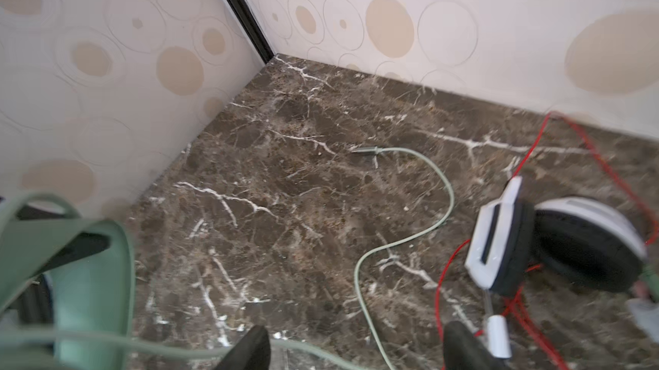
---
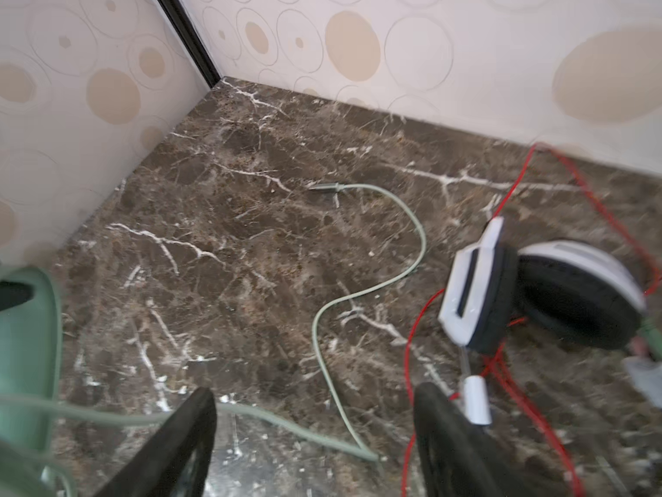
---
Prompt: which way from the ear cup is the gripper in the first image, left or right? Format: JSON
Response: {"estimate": "left"}

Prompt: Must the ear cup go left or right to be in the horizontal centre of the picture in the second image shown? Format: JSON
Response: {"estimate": "left"}

